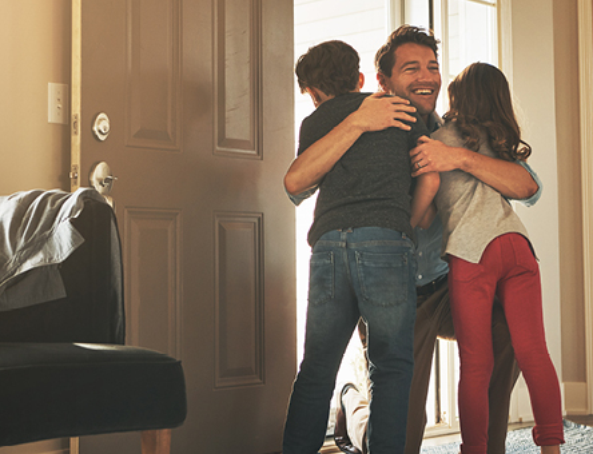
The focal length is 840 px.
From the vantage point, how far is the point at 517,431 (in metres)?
3.64

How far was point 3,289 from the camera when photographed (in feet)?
6.53

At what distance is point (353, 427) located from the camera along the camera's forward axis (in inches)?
113

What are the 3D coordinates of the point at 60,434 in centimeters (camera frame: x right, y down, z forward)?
(-46, 41, 165)

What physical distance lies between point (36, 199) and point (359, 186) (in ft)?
2.86

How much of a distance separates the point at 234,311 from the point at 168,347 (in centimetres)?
29

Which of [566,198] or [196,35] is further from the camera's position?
[566,198]

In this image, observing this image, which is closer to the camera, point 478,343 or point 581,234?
point 478,343

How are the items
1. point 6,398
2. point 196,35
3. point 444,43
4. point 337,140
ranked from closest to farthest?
point 6,398 < point 337,140 < point 196,35 < point 444,43

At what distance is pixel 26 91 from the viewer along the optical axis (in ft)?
8.18

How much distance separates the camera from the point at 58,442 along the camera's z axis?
252 centimetres

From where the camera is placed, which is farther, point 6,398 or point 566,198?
point 566,198

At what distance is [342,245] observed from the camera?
236 centimetres

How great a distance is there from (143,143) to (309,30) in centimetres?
165

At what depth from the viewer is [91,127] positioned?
249 cm

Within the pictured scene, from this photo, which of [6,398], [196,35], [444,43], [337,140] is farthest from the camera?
[444,43]

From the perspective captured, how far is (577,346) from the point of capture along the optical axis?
4185 mm

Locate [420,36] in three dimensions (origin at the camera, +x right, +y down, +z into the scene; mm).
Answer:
(388, -599, 2661)

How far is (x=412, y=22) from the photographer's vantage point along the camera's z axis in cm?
386

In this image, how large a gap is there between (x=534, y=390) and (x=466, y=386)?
0.61ft

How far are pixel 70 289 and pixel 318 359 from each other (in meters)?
0.75

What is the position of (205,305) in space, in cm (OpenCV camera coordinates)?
(-30, 26, 276)

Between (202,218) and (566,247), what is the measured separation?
2.16 m
